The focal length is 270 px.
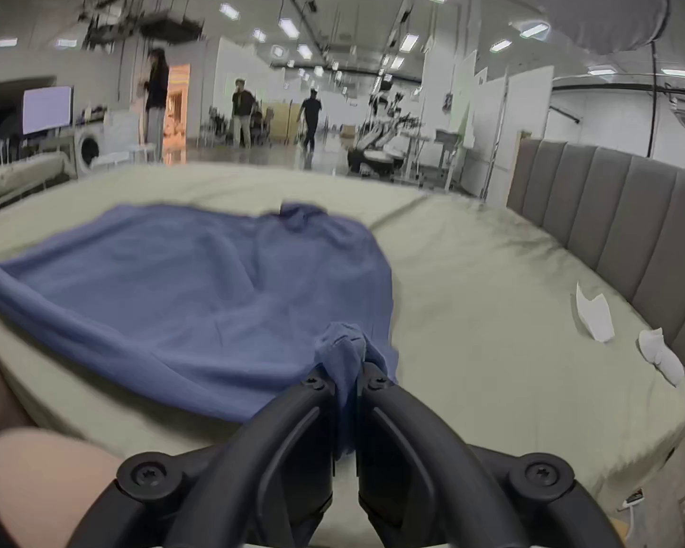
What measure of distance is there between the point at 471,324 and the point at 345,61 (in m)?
8.921

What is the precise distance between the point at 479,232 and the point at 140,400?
75.1 centimetres

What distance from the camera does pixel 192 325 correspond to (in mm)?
246

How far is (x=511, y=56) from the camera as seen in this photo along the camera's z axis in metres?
5.574

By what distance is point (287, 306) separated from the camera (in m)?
0.300

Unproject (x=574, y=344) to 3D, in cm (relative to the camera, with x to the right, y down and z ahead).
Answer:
(33.6, 10.9, 28.9)

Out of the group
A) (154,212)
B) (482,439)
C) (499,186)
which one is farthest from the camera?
(499,186)

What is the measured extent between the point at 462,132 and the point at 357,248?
12.199ft

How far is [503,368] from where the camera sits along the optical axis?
0.253 meters

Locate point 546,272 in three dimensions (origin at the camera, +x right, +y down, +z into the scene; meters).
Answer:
(0.450, 0.005, 0.486)

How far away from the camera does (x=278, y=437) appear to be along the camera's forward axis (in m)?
0.070

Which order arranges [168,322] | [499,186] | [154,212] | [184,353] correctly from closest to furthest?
[184,353] < [168,322] < [154,212] < [499,186]

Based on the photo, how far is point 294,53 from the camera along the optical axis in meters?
6.131

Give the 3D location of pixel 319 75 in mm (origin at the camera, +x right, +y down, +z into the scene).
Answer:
(-690, -5699, 6356)

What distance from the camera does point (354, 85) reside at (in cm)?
649.8

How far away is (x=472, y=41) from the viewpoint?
4.056m

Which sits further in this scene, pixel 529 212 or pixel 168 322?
pixel 529 212

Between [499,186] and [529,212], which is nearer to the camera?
[529,212]

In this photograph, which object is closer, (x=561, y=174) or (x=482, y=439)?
(x=482, y=439)

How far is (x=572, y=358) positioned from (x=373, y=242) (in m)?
0.369

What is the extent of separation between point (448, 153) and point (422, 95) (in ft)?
6.513

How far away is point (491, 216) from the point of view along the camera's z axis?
2.782 ft

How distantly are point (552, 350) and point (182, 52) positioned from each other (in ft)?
28.881
